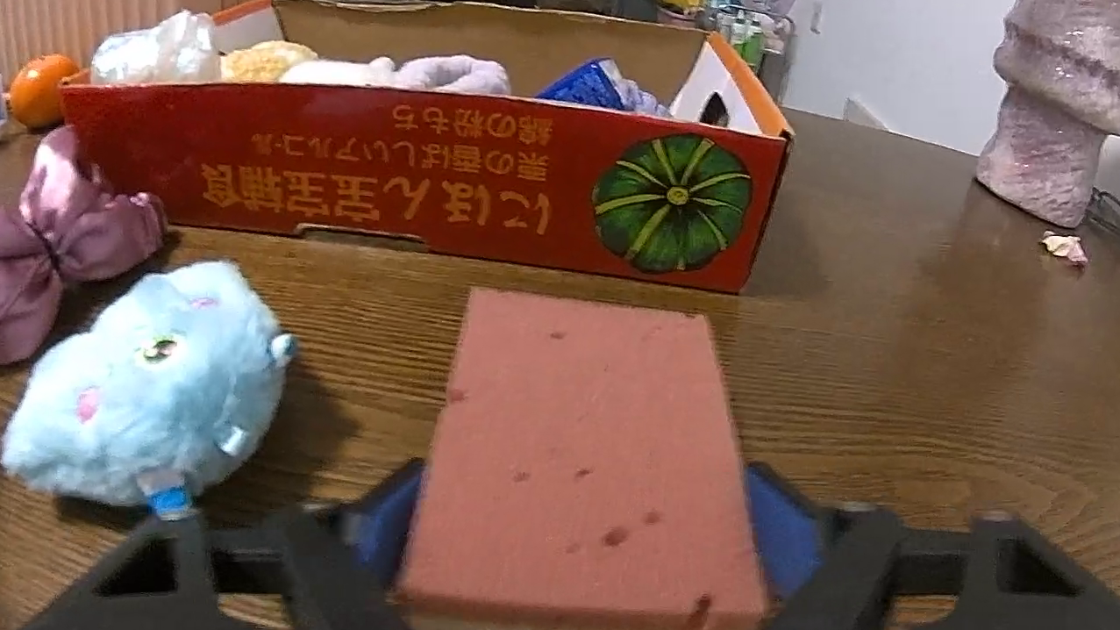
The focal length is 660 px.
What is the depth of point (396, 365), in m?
0.203
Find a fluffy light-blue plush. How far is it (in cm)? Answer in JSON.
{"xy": [177, 373], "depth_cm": 13.0}
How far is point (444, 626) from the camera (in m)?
0.101
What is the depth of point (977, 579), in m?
0.067
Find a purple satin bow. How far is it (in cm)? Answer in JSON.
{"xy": [36, 254], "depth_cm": 17.6}
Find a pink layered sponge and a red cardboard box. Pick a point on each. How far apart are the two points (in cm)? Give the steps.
Pink layered sponge: at (581, 507), depth ≈ 11.9 cm
Red cardboard box: at (494, 178), depth ≈ 23.8 cm
Offset across the image ≈ 9.4 cm
Depth offset = 23.8 − 11.9 = 11.9 cm
Total distance = √(offset across the image² + depth offset²) = √(9.4² + 11.9²) = 15.2 cm
